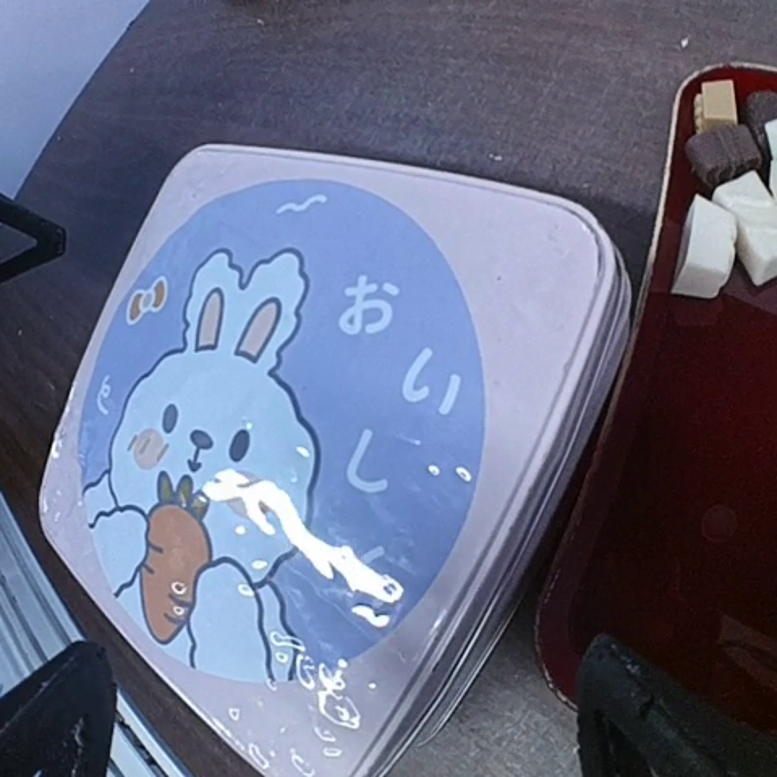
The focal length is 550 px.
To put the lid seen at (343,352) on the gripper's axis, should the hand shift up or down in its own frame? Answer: Up.
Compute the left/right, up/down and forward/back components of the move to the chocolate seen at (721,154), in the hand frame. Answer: Right by 13.2 centimetres; up by 10.2 centimetres; forward by 10.4 centimetres.
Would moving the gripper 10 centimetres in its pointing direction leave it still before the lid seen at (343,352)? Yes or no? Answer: No.
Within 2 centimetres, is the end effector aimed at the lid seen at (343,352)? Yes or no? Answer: No.
